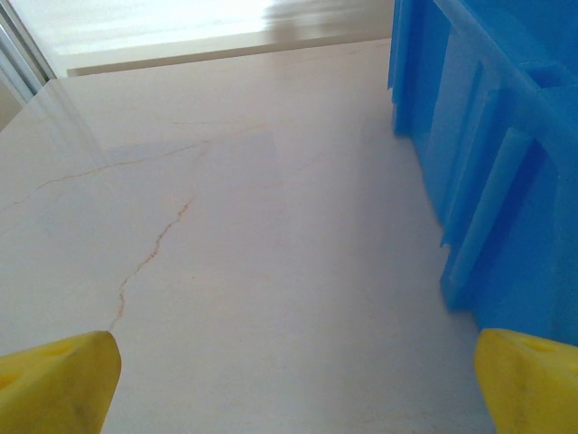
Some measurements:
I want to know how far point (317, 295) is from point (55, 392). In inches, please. 4.9 inches
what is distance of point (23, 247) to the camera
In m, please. 0.227 metres
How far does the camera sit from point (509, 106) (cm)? 9.6 centimetres
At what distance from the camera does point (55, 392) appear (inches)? 2.8 inches
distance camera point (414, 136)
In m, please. 0.244 metres
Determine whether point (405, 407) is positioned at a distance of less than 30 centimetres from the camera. yes
